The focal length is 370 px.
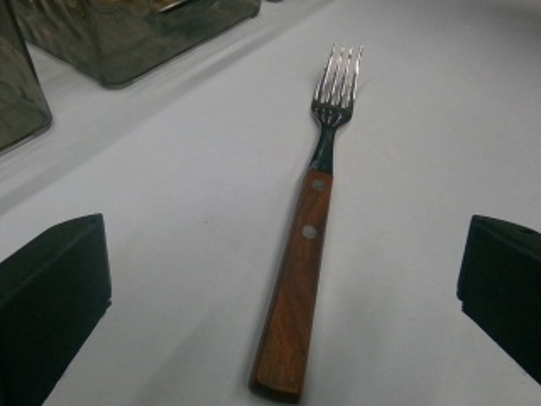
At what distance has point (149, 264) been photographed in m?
0.140

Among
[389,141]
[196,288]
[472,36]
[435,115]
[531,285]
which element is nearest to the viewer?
[531,285]

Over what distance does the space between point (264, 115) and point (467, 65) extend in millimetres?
175

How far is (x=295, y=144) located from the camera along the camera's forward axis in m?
0.197

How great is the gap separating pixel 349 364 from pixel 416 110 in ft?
0.547

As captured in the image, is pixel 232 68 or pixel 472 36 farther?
pixel 472 36

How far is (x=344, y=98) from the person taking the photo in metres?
0.228

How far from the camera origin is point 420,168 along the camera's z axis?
0.651 ft

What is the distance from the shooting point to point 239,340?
127mm

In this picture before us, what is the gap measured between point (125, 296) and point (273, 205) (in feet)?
0.240

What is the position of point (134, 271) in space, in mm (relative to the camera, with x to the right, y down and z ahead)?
(-52, 26, 137)

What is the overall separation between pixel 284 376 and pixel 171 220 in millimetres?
77

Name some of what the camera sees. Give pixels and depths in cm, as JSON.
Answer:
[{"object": "wood-handled fork", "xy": [306, 254], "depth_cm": 14.3}]

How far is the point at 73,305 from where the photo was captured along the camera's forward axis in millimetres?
71

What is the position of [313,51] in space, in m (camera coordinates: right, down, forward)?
(0.031, -0.109, 0.265)

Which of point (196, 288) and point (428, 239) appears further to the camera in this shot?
point (428, 239)

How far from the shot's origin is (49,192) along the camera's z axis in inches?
6.10

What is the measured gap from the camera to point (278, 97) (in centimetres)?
22.2
